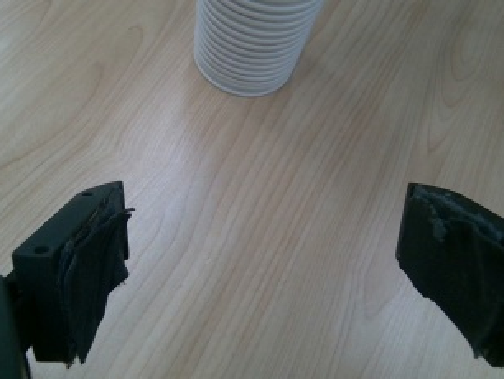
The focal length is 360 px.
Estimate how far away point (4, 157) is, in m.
0.206
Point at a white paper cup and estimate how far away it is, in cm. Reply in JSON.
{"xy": [252, 32], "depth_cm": 19.4}
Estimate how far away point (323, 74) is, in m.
0.260
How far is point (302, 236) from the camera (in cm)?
21.3
